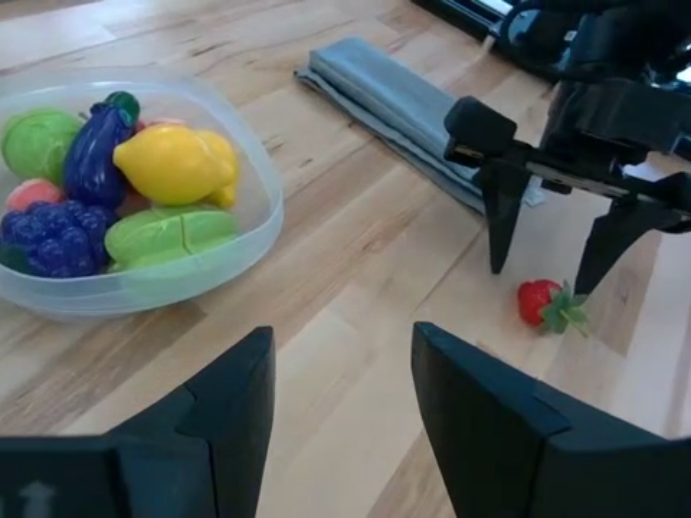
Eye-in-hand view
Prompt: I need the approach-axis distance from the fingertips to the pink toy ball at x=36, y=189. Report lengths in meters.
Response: 0.147 meters

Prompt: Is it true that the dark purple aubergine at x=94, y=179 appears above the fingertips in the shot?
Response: yes

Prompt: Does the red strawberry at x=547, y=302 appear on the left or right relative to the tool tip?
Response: right

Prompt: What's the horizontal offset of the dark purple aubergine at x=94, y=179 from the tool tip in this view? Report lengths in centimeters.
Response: left 11.9 centimeters

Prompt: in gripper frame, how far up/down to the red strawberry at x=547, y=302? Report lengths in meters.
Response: down 0.075 meters

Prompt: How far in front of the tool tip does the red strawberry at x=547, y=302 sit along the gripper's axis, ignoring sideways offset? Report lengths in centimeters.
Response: 18.7 centimeters

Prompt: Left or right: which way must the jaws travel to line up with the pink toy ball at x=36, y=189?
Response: left

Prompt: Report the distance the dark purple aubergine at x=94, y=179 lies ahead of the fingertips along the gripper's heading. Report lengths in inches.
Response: 5.9 inches

